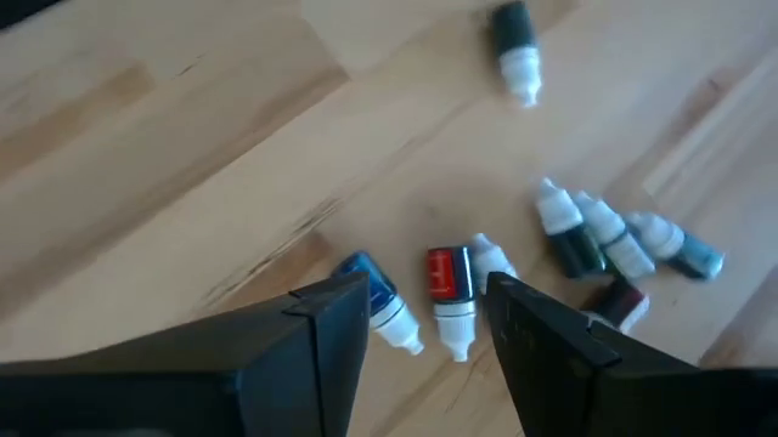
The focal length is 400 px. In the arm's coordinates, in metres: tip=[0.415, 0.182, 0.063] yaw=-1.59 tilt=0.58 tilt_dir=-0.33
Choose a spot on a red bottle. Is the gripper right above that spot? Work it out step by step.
Red bottle: at (452, 283)
Going straight down, the gripper lands at: (395, 289)
Offset right in the image ≈ 0.024 m
Offset up in the image ≈ 0.002 m
Image right, in the arm's axes = (cos(yaw), sin(yaw)) = (cos(-1.59), sin(-1.59)) = (-0.019, -1.000)
Image up, in the arm's axes = (-sin(yaw), cos(yaw)) = (1.000, -0.019)
Move = offset right × image right + offset up × image up = 0.024 × (-0.019, -1.000) + 0.002 × (1.000, -0.019) = (0.002, -0.024) m
Goal = tip + move = (0.415, 0.182) + (0.002, -0.024) = (0.417, 0.158) m
Distance to move = √(0.002² + (-0.024)²) = 0.024 m
Lined up (within 0.02 m)? 0.024 ≥ 0.02, so no
